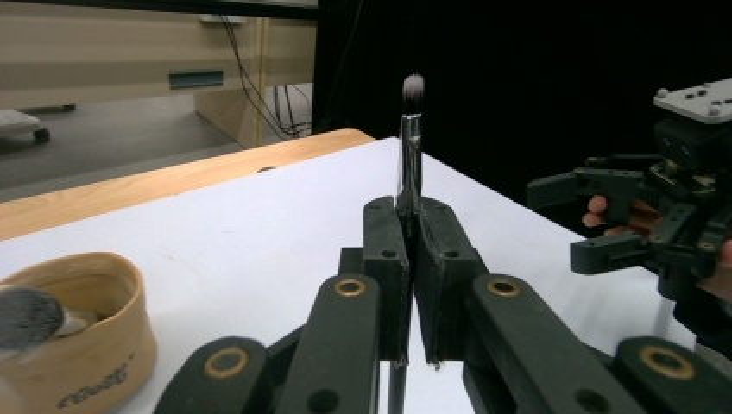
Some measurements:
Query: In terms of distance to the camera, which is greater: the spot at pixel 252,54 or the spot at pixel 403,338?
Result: That would be the spot at pixel 252,54.
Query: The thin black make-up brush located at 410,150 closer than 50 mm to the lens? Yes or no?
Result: no
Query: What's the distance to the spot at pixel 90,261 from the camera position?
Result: About 235 mm from the camera.
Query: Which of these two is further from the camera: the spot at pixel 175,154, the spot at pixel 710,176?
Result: That would be the spot at pixel 175,154.
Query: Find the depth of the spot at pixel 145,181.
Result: Looks like 470 mm.
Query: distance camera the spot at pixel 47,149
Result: Roughly 1486 mm from the viewpoint.
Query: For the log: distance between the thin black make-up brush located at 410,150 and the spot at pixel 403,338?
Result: The distance is about 45 mm.
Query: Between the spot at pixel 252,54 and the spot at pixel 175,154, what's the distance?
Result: It's about 555 mm.
